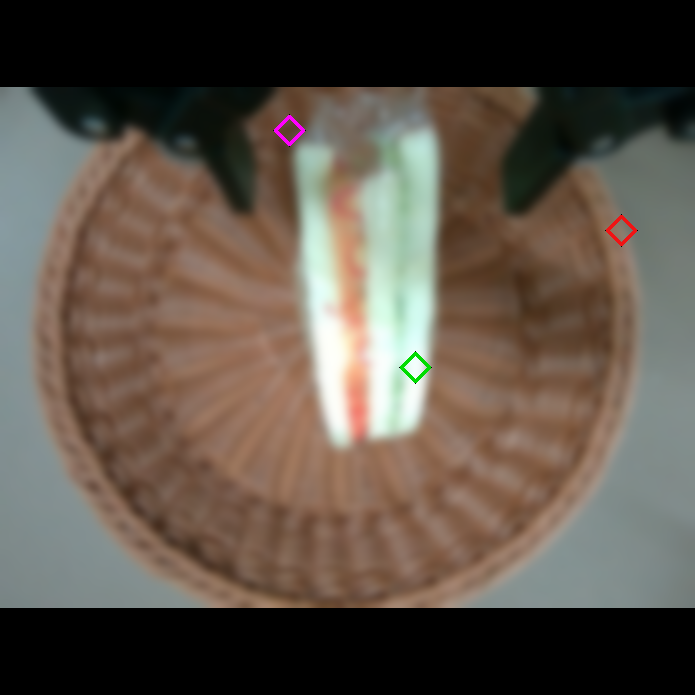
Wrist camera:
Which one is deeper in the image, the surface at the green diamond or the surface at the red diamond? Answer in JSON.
{"answer": "surface at the red diamond"}

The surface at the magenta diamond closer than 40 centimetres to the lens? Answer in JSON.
{"answer": true}

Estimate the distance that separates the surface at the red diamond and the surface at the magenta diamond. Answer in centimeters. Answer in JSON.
{"answer_cm": 18.4}

